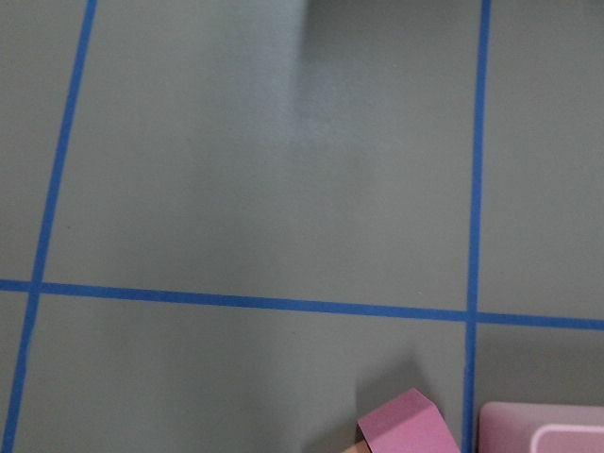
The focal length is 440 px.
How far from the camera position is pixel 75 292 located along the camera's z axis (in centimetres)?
39.4

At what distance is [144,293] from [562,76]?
462 mm

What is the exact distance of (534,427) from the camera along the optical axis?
0.993ft

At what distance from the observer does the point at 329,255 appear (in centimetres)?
40.8

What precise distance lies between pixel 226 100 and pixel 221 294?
18.7cm

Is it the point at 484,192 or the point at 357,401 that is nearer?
the point at 357,401

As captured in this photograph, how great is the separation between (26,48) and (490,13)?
18.38 inches

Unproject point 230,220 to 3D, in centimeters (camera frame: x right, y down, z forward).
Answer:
(-6.5, -0.5, 40.9)

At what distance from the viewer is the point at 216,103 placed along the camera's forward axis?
0.42 metres

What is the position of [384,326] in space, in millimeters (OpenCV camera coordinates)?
(77, 92, 401)

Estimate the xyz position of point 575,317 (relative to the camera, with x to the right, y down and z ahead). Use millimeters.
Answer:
(258, 86, 409)

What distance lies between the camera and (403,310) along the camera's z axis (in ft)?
1.32

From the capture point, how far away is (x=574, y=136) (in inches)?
17.13

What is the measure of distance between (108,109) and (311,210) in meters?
0.22

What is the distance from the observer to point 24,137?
0.41m

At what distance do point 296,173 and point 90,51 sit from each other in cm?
23.6

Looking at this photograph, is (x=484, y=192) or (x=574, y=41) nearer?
(x=484, y=192)

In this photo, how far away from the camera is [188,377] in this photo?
38.7 cm

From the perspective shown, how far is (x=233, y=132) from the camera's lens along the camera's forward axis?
42.2 cm

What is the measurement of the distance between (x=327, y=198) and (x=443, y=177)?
0.377 feet
